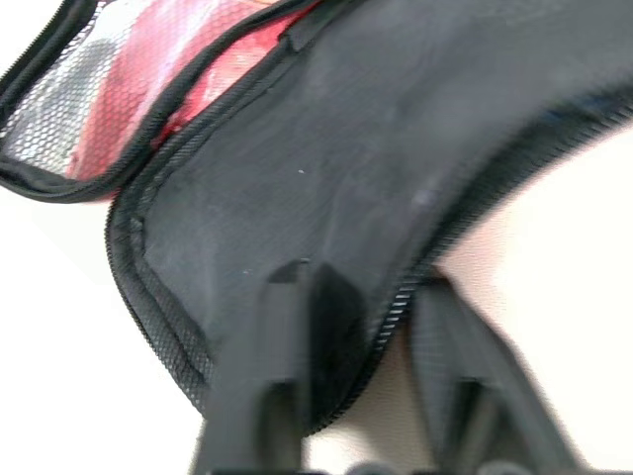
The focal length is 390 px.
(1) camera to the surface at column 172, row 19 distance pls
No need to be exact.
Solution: Around 6in.
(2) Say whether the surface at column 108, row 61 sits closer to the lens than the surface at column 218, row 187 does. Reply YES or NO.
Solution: NO.
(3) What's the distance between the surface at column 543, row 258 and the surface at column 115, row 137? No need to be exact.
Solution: Around 5in.
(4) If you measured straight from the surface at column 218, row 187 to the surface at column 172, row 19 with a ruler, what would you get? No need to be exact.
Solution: Around 3in.
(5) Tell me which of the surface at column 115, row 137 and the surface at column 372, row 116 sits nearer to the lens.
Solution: The surface at column 372, row 116.
